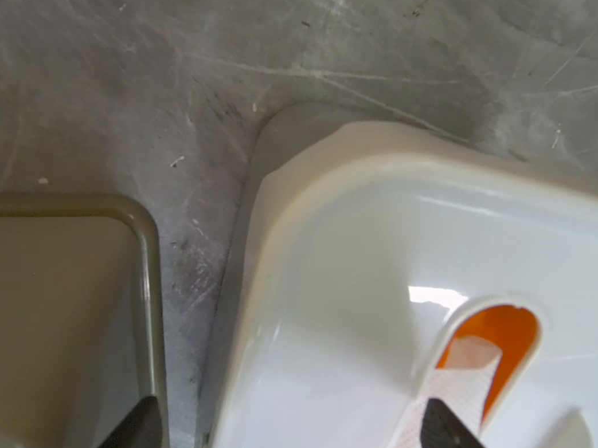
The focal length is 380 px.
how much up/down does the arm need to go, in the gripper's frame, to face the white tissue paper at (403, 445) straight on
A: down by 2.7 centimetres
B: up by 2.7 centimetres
A
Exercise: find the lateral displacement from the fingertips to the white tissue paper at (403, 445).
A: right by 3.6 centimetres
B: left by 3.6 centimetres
A
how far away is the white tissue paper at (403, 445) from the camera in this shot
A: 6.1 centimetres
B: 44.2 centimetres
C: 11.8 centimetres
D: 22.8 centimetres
C
